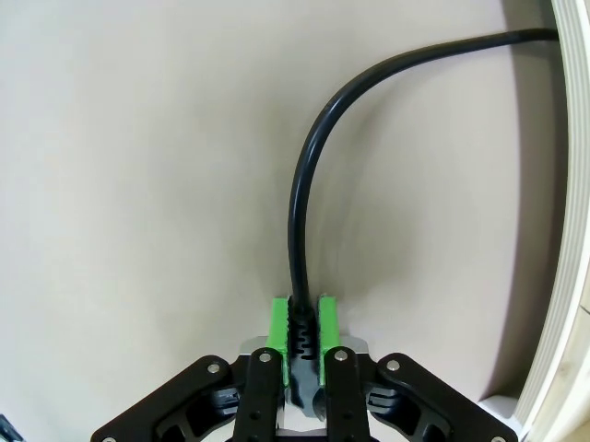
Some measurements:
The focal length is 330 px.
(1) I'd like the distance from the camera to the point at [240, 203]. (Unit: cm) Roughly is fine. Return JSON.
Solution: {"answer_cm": 14}
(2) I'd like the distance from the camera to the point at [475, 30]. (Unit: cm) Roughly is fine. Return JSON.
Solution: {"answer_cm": 12}
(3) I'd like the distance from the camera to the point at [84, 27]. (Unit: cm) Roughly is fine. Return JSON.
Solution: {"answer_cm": 11}
